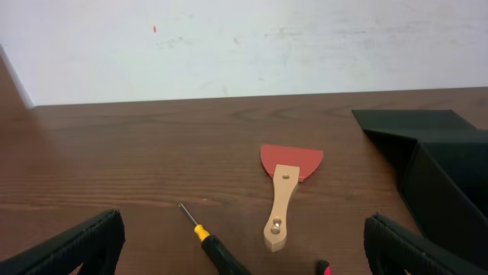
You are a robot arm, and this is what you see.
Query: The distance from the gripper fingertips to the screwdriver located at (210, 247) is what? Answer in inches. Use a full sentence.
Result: From the fingertips, the distance to the screwdriver located at (210, 247) comes to 7.1 in.
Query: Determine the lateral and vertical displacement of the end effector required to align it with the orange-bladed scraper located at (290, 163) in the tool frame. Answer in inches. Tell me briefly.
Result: You'd move 2.6 in to the right and 4.7 in down.
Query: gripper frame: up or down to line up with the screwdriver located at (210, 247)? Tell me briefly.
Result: The gripper should go down.
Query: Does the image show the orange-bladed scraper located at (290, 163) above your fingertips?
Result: Yes.
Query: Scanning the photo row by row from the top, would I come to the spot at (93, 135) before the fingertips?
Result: Yes.
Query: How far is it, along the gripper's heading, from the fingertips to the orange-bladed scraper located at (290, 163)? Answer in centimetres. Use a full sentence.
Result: Ignoring sideways offset, the orange-bladed scraper located at (290, 163) is ahead of the fingertips along the tool axis by 24.0 cm.
